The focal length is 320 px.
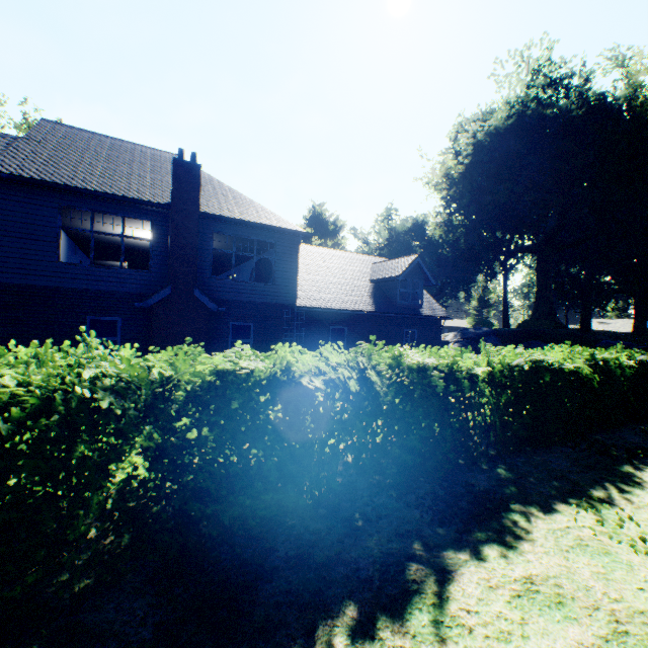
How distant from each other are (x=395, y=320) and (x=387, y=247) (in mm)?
48762

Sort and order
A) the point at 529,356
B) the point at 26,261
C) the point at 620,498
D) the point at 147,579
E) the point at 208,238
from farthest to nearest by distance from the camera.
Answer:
the point at 208,238
the point at 26,261
the point at 529,356
the point at 620,498
the point at 147,579

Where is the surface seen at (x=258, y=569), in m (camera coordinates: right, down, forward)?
(-0.76, 2.85, 3.77)

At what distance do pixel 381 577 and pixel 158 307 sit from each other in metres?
11.4

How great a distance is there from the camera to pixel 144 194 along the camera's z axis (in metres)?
12.4

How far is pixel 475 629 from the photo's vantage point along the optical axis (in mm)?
3164

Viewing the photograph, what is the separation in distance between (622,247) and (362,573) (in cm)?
4915

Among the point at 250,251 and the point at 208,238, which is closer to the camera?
the point at 208,238

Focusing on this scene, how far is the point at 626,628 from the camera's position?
3135 mm

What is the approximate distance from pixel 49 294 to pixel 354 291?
13407 mm

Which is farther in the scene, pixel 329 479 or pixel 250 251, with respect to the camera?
pixel 250 251

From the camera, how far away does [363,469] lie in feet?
19.9

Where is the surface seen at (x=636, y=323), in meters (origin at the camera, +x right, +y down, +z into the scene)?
(43.77, -0.07, 45.41)

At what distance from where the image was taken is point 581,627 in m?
3.15

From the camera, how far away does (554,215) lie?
153ft

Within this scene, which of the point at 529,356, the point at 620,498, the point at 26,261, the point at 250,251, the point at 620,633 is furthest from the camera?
the point at 250,251

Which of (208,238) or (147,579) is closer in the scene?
(147,579)

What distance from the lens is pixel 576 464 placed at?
7.06 metres

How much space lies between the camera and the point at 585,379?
29.5 ft

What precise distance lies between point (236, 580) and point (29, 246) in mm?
12466

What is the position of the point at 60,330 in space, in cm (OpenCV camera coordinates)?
(-906, 23, 1113)

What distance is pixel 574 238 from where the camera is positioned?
38.2 meters

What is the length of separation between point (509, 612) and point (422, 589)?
0.85 metres
